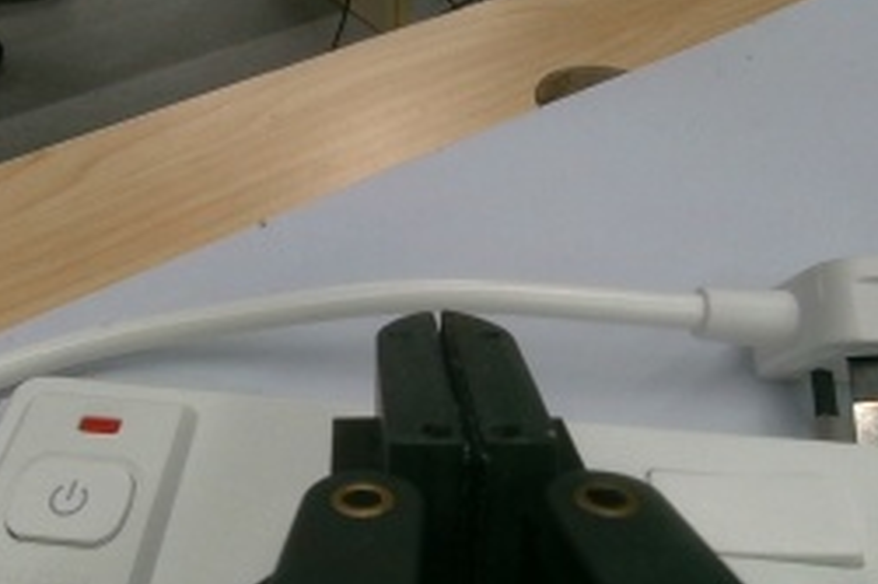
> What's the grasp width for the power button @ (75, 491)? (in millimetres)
approx. 18 mm
